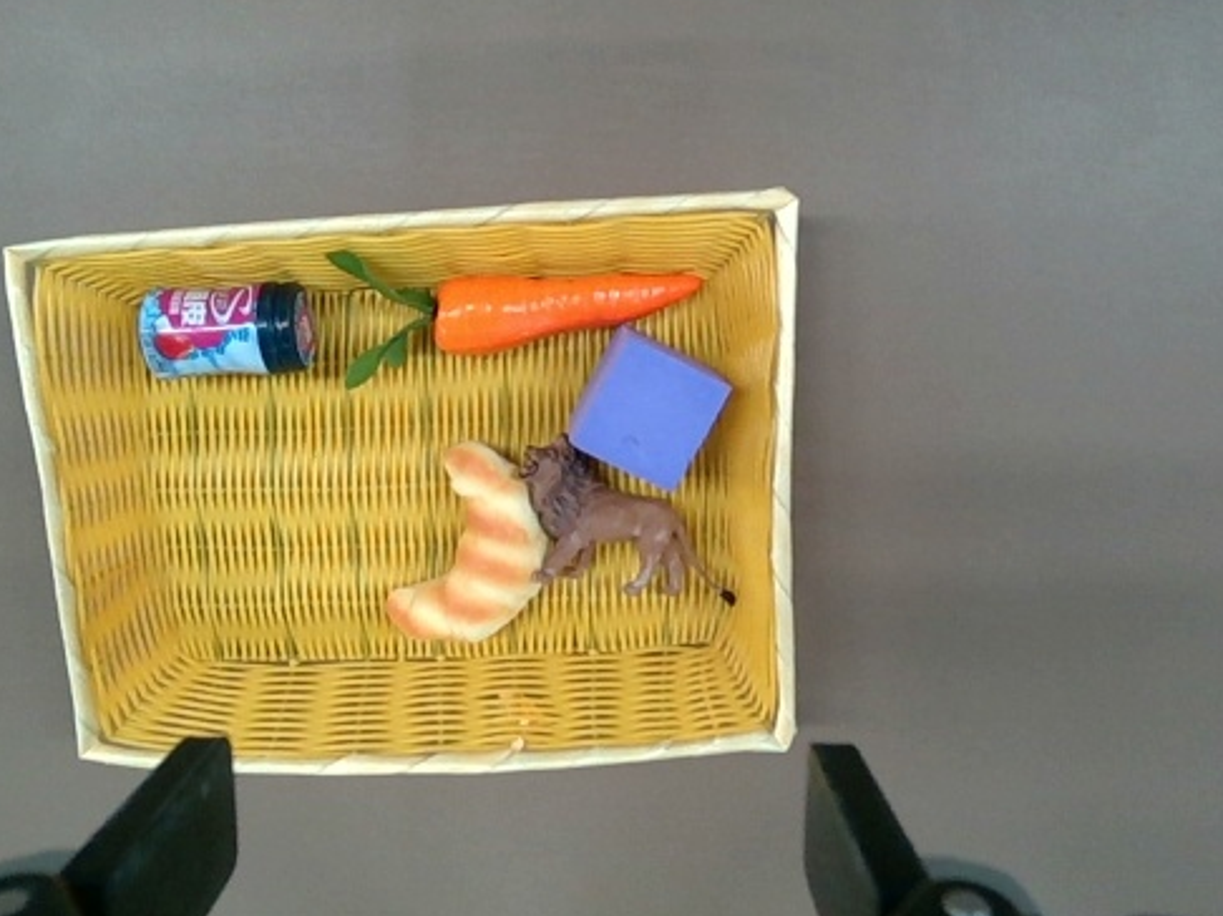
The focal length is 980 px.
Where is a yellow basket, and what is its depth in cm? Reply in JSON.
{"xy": [240, 522], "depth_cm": 55.9}
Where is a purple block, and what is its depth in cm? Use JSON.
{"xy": [647, 408], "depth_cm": 48.2}
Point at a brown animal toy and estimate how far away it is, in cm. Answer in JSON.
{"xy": [585, 514], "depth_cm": 52.2}
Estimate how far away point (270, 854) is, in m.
0.599
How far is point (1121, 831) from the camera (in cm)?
58.8
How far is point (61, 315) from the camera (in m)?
0.498
